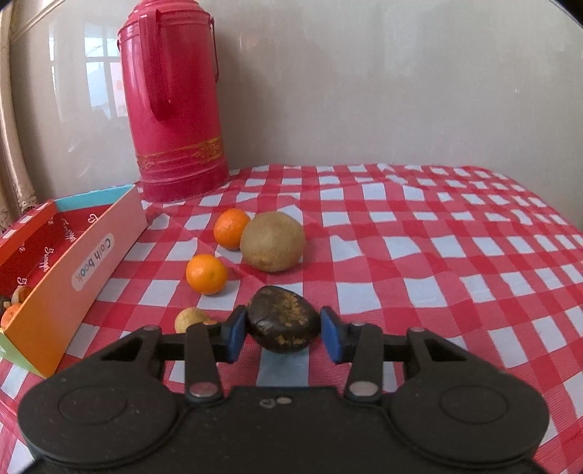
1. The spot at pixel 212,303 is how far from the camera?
198 millimeters
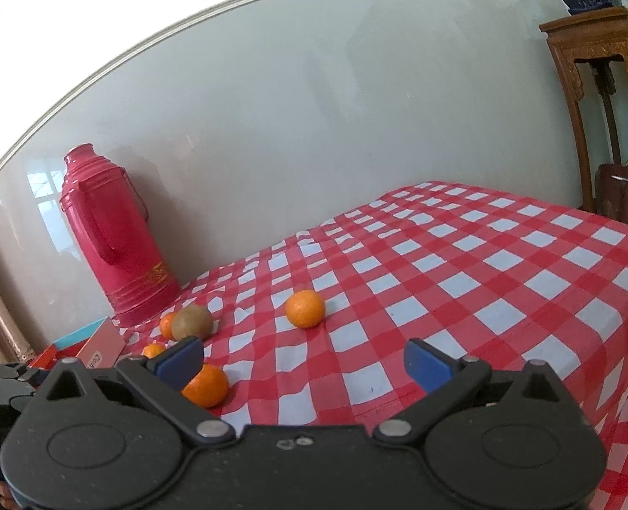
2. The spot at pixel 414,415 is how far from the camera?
60 millimeters
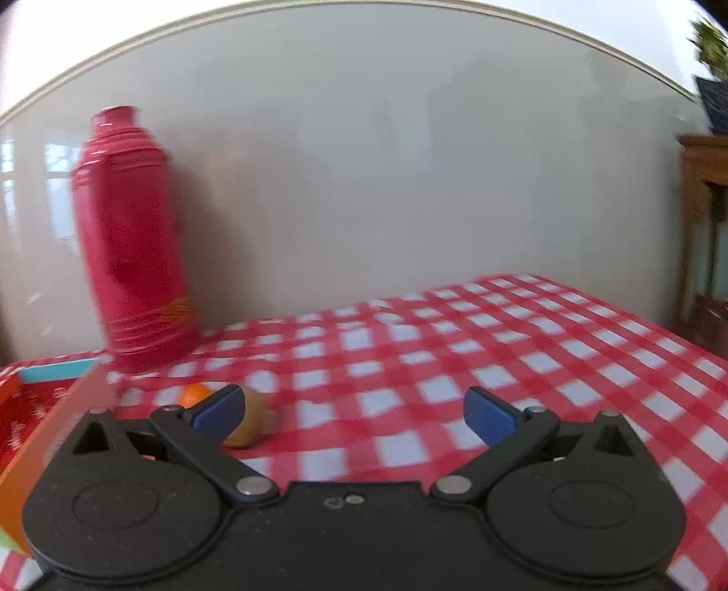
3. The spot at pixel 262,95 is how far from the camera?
432 millimeters
